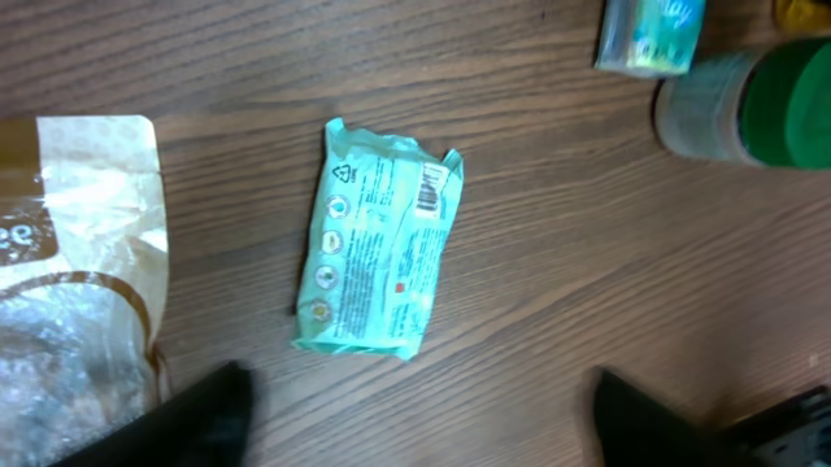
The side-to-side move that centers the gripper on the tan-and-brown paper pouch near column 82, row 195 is 0.152 meters to the left.
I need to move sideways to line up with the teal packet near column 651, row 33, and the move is 0.130 meters to the right.
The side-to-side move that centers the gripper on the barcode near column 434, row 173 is 0.010 meters to the right.
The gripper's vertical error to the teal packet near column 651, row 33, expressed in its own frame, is 0.071 meters up.
